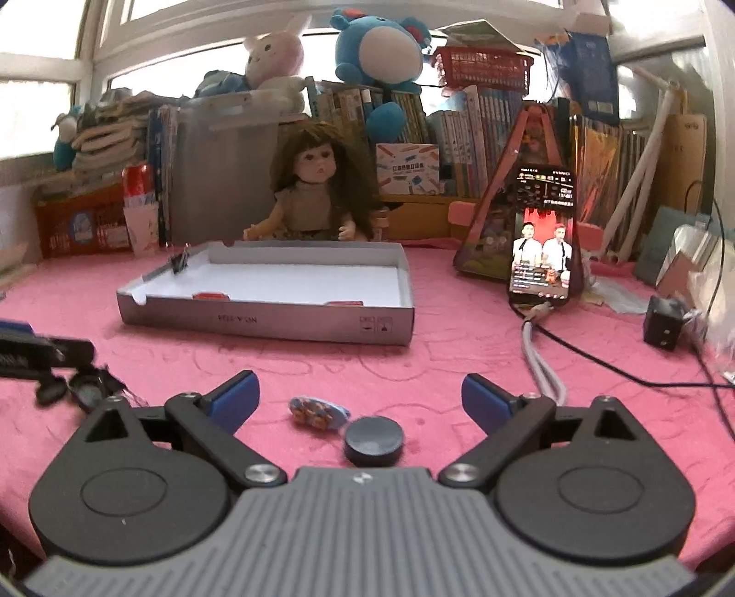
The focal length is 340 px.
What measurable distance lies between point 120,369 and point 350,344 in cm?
20.4

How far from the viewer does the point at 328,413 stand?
0.192 m

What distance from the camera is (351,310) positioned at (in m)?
0.280

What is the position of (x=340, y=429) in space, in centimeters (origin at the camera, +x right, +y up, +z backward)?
(-1.4, -8.2, -19.6)

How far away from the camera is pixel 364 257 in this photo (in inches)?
19.47

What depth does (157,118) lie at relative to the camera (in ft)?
1.771

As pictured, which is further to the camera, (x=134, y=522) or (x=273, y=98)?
(x=273, y=98)

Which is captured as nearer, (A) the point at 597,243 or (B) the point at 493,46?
(A) the point at 597,243

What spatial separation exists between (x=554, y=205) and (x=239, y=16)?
0.905 metres

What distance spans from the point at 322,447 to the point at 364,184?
45.6 cm

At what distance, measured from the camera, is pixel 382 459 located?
0.530ft

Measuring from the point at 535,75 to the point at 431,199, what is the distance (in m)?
0.437

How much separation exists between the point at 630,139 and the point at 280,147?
0.707m

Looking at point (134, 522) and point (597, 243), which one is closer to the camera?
point (134, 522)

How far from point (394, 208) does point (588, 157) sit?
0.415 metres

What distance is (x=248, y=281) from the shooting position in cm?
42.8

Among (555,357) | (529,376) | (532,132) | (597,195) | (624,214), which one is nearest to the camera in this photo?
(529,376)

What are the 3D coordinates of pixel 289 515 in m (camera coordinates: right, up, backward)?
(-0.012, -0.035, -0.045)

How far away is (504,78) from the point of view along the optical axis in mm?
561

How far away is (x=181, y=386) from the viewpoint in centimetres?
22.1

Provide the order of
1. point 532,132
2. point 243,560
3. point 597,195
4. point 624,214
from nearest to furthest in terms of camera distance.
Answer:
point 243,560
point 532,132
point 624,214
point 597,195

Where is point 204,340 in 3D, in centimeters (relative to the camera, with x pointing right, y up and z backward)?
(-14.6, -4.2, -28.6)

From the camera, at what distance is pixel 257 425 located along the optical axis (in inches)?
7.67
